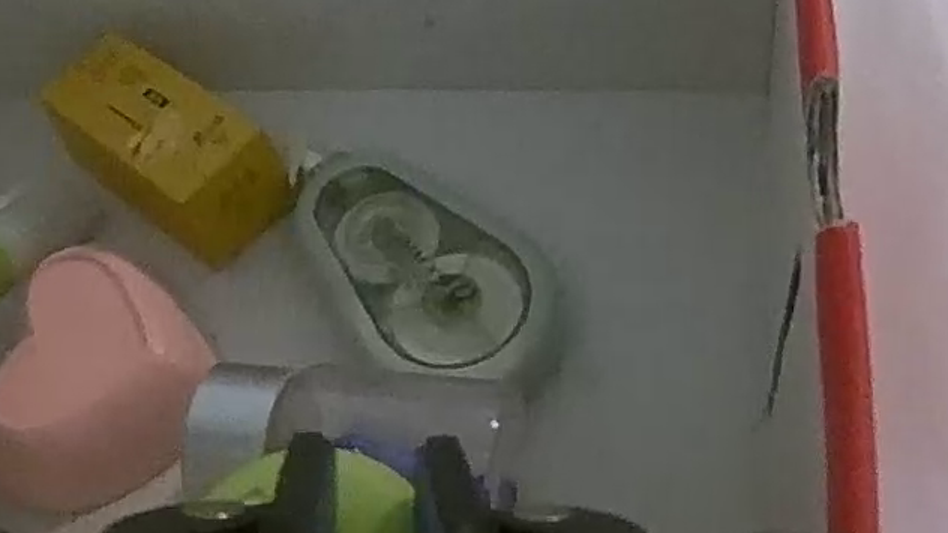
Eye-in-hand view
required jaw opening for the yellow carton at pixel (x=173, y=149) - 4 centimeters.
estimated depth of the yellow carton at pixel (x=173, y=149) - 29 centimeters.
